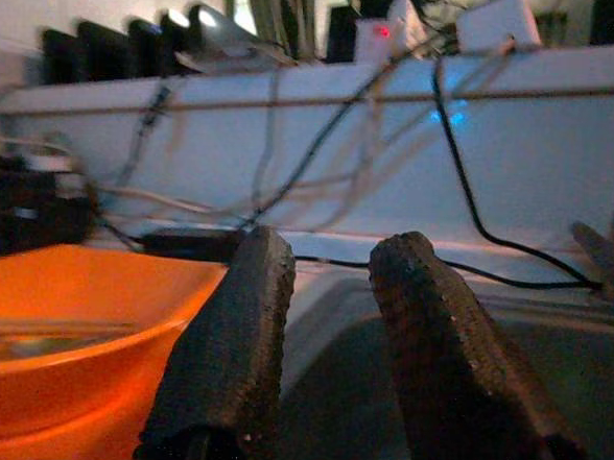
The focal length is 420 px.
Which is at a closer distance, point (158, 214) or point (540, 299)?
point (540, 299)

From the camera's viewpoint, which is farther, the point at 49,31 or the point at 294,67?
the point at 49,31

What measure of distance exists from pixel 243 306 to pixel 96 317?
0.827 ft

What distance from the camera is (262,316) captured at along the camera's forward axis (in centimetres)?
6.9

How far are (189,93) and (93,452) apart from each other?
0.440m

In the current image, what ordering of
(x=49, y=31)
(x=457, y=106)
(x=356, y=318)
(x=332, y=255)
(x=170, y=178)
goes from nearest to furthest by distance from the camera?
(x=356, y=318), (x=457, y=106), (x=332, y=255), (x=170, y=178), (x=49, y=31)

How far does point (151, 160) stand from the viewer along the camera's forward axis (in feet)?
1.907

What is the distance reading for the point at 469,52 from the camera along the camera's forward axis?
0.386 metres

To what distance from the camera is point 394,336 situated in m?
0.088

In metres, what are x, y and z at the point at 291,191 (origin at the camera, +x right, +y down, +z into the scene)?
(-0.019, -0.047, 0.508)

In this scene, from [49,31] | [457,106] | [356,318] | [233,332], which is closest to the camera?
[233,332]

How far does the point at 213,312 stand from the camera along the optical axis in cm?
7.0

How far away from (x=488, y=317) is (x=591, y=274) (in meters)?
0.408

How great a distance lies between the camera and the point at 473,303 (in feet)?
0.238

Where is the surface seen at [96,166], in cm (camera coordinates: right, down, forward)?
(-31.9, -9.7, 62.6)

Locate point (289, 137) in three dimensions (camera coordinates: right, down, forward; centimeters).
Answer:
(-2.1, -11.1, 49.4)

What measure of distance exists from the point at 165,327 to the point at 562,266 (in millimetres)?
369

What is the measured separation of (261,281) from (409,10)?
0.443 meters

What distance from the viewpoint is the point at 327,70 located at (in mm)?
450

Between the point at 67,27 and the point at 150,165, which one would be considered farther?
the point at 67,27

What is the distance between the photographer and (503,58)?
38.3 centimetres

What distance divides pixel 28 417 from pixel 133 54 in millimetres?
589

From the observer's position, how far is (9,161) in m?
0.566
